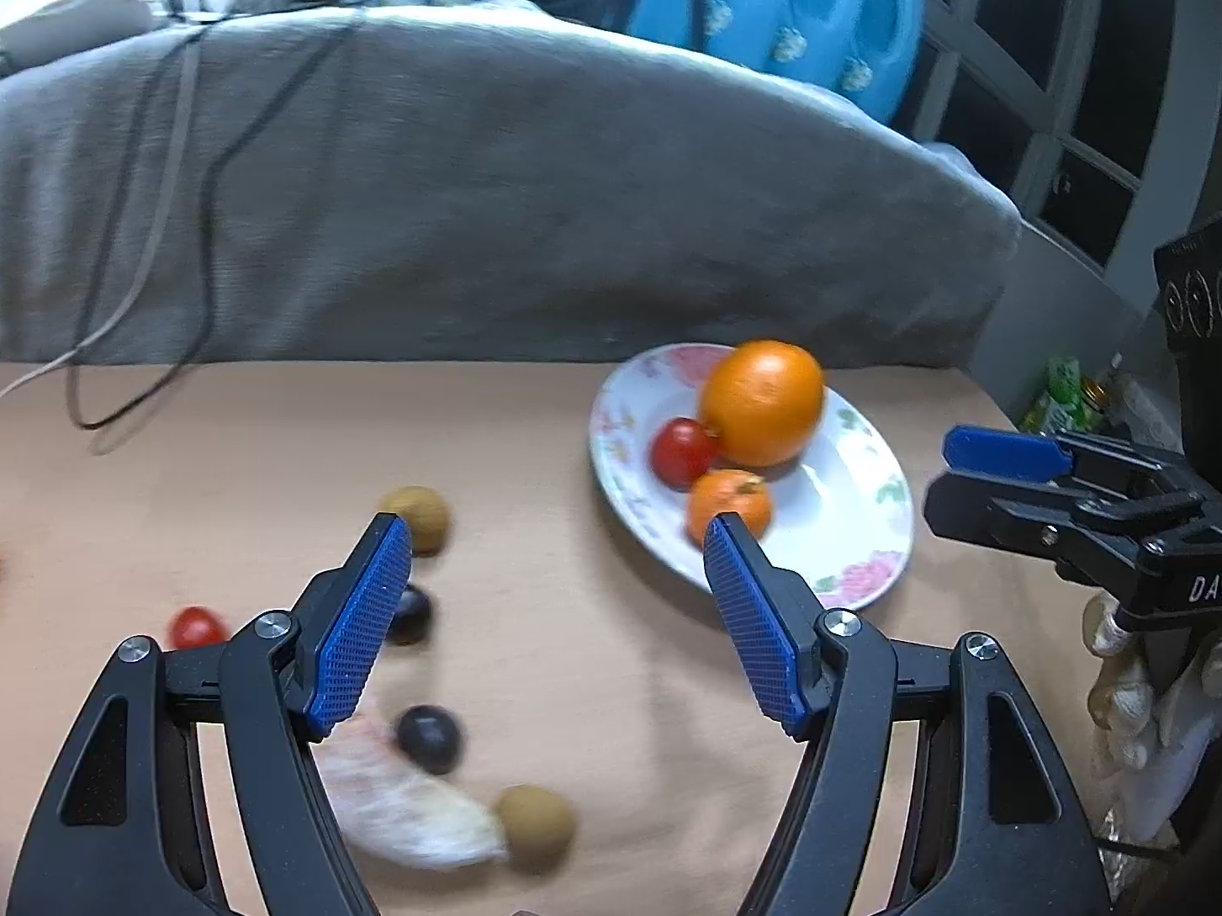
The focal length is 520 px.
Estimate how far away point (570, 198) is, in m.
0.246
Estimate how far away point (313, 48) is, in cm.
16.9
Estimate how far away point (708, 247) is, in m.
0.281
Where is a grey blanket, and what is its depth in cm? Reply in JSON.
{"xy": [476, 184], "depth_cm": 23.1}
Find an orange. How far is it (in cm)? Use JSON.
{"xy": [761, 400], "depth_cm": 23.6}
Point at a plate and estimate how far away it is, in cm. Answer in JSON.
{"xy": [841, 526], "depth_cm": 23.8}
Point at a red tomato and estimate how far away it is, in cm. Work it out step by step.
Pixel: (682, 450)
Opposite edges: (658, 476), (704, 430)
Apparent span = √((704 - 658)² + (476 - 430)²) = 65 px
Physical span ≈ 3.2 cm
Depth = focal length × physical span / apparent span = 520 × 3.2 / 65 = 25.6 cm
